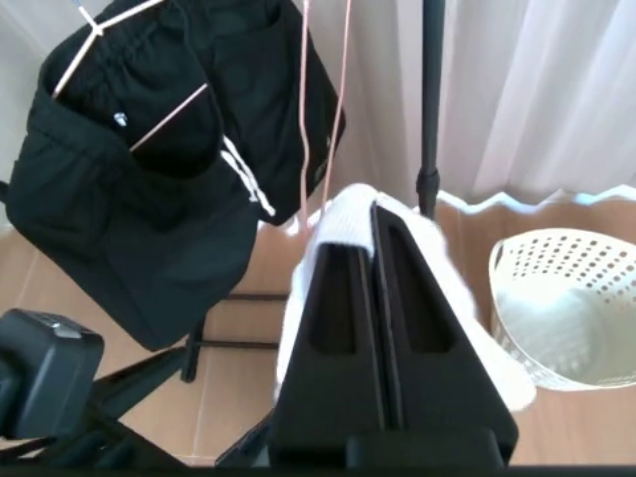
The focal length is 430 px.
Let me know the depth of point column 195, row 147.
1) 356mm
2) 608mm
2
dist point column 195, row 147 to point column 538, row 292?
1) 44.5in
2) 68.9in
1
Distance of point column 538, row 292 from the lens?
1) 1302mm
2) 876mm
1
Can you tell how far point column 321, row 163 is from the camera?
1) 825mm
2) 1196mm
1
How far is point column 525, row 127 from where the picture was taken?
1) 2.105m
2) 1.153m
2
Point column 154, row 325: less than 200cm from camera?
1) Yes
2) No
1
